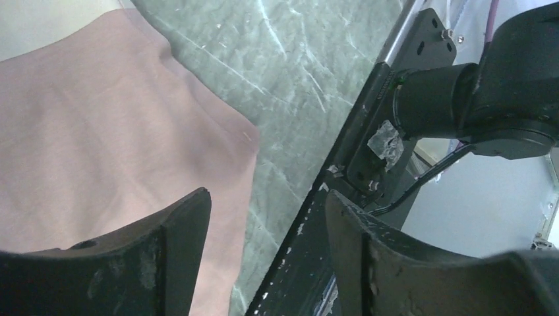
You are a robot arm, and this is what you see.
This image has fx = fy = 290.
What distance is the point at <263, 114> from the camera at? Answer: 21.1 centimetres.
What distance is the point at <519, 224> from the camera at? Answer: 47.5 centimetres.
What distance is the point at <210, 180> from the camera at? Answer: 19.5 centimetres.
